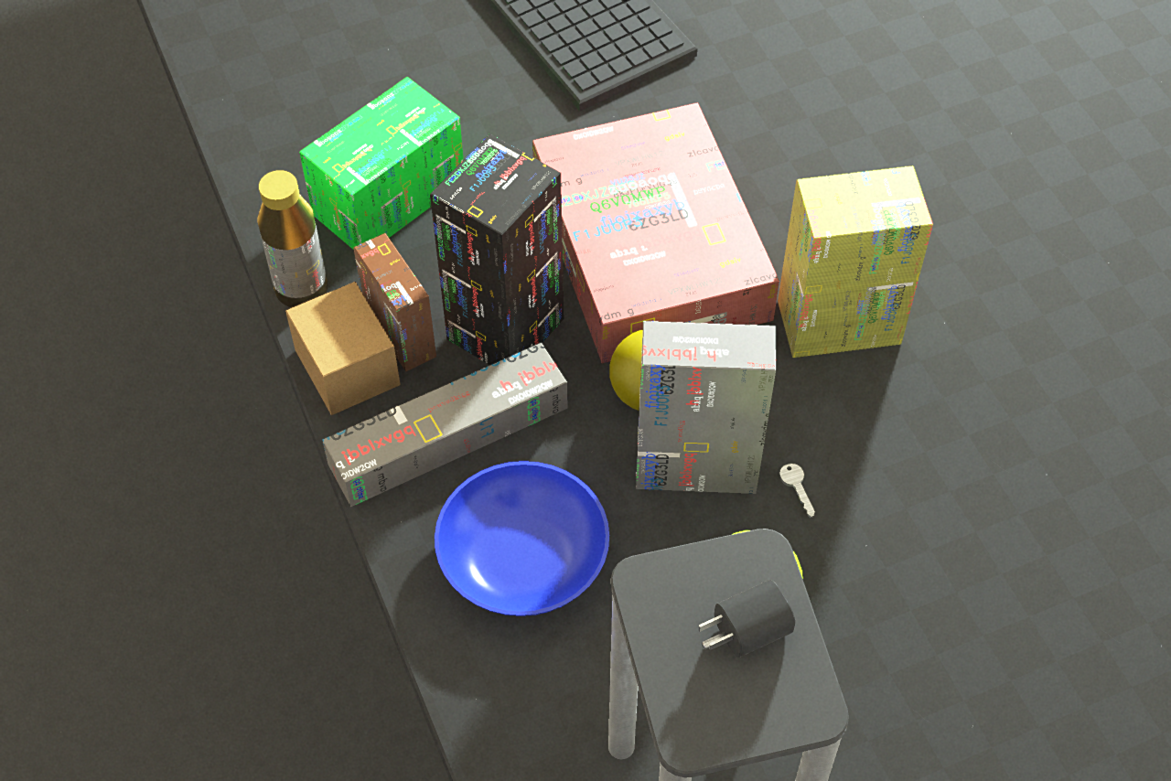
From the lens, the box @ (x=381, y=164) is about 143 centimetres away.
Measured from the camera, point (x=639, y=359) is 135 centimetres away.
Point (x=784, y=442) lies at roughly 138 centimetres from the camera.
